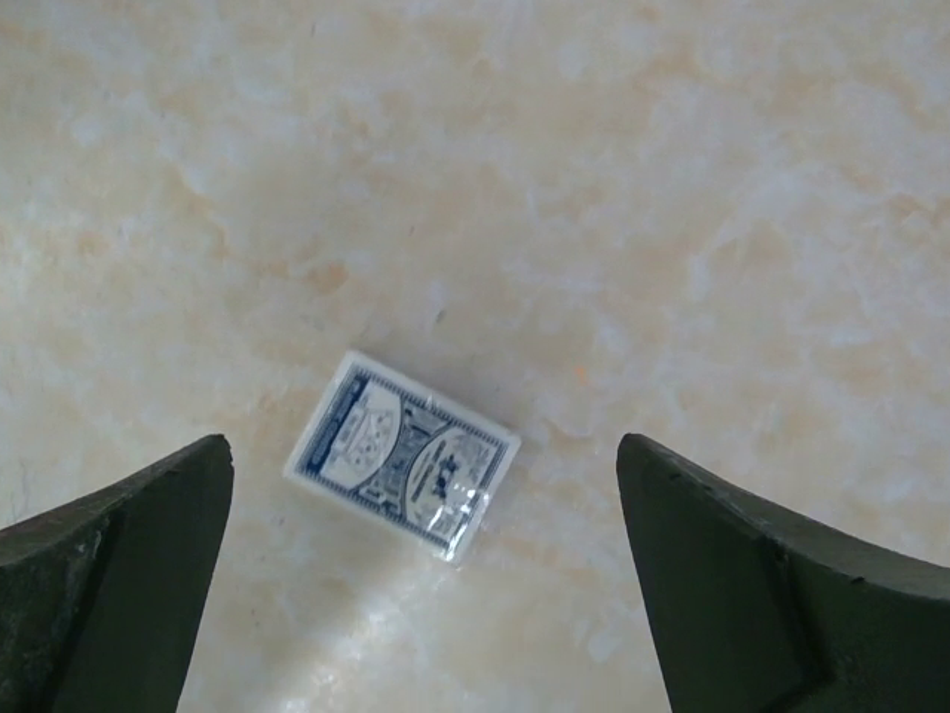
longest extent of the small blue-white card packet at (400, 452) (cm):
9
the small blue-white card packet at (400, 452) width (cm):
6
